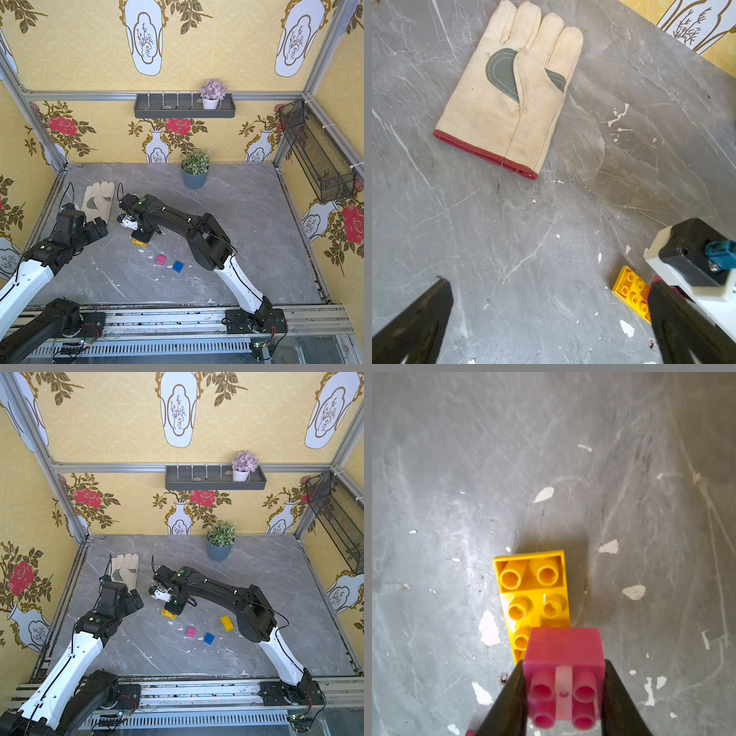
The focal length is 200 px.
Question: I want to know how far the glove located at (x=507, y=95) is from the camera. Answer in inches. Reply in plain English.
Answer: Estimated at 10.3 in.

Question: I want to know how far the spot at (x=633, y=345) is from the camera. Answer in inches. Reply in plain English.
Answer: Estimated at 9.9 in.

Question: I want to know how far the spot at (x=605, y=108) is from the camera. Answer in inches. Reply in plain English.
Answer: Estimated at 12.7 in.

Question: I want to know how far the spot at (x=632, y=155) is from the camera. Answer in inches. Reply in plain English.
Answer: Estimated at 12.5 in.

Question: I want to know how far the spot at (x=476, y=138) is from the camera. Answer in inches. Reply in plain English.
Answer: Estimated at 9.2 in.

Question: I want to know how far the spot at (x=661, y=244) is from the camera. Answer in inches. Reply in plain English.
Answer: Estimated at 7.9 in.

Question: how far apart the glove located at (x=507, y=95) and the spot at (x=633, y=345)
Answer in inches. Reply in plain English.
Answer: Looks like 12.9 in.

